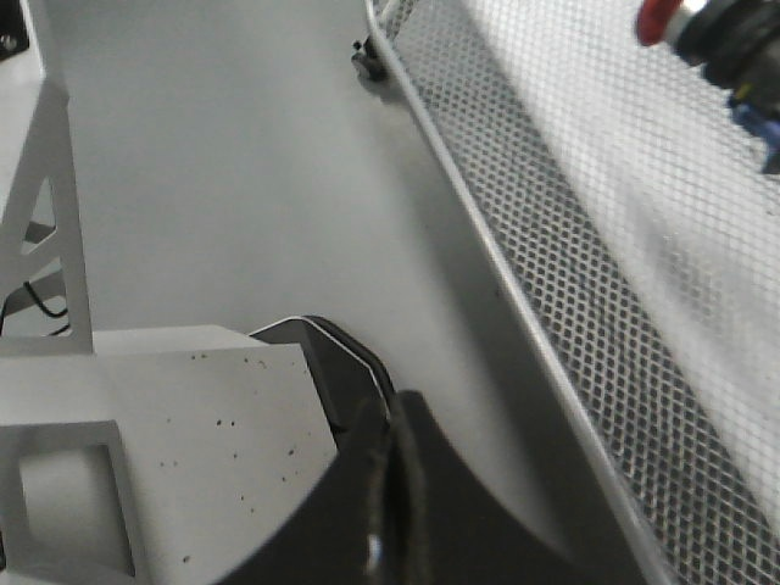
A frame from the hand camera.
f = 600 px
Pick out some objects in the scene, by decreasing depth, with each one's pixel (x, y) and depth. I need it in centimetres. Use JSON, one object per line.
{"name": "white mesh basket", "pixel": [631, 228], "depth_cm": 27.3}
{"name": "black and red object", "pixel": [736, 43], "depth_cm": 16.8}

